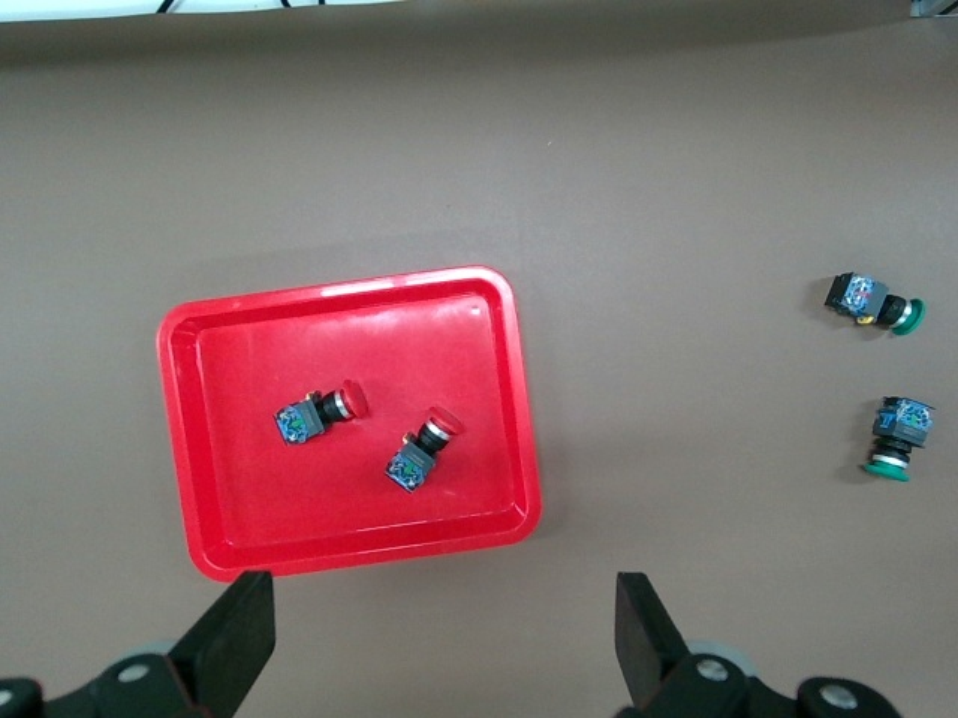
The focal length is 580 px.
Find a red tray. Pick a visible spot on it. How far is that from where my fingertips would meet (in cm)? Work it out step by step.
Where the fingertips would meet: at (447, 584), depth ≈ 16.4 cm
Red tray: at (240, 503), depth ≈ 56.8 cm
Forward = object depth - fingertip depth = 56.8 - 16.4 = 40.4 cm
Right of the fingertips ≈ -22.9 cm
Down from the fingertips ≈ 7.3 cm
Straight-line distance = sqrt(forward^2 + right^2 + down^2) = sqrt(40.4^2 + (-22.9)^2 + 7.3^2) = 47.0 cm
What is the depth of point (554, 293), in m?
0.57
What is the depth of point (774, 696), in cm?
10.5
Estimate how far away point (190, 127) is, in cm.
55.6
